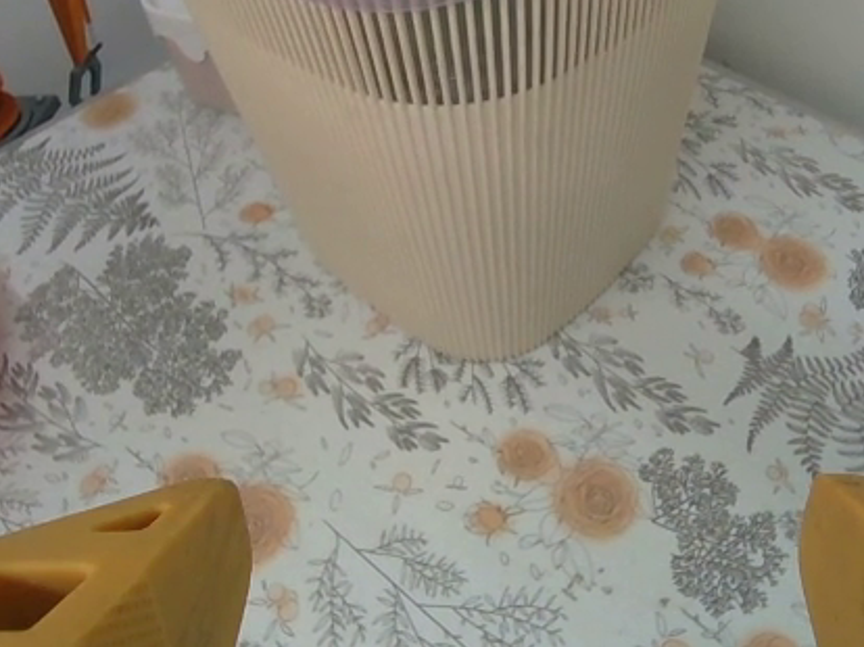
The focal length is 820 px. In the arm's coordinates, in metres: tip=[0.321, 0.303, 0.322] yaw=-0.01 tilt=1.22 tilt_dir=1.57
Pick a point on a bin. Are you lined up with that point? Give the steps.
Bin: at (456, 24)
Spot straight below the gripper: below the picture
Gap right in the picture ~ -0.024 m
Gap up in the picture ~ 0.199 m
Picture right, in the arm's axes = (cos(yaw), sin(yaw)) = (cos(-0.01), sin(-0.01)) = (1.000, -0.010)
Picture up, in the arm's axes = (-sin(yaw), cos(yaw)) = (0.010, 1.000)
Move = gap right * picture right + gap up * picture up = -0.024 * (1.000, -0.010) + 0.199 * (0.010, 1.000) = (-0.022, 0.199) m
New position = tip + move = (0.321, 0.303) + (-0.022, 0.199) = (0.299, 0.502) m
Distance to move = sqrt((-0.022)**2 + 0.199**2) = 0.200 m
Lined up (within 0.02 m)? 0.200 >= 0.02, so no
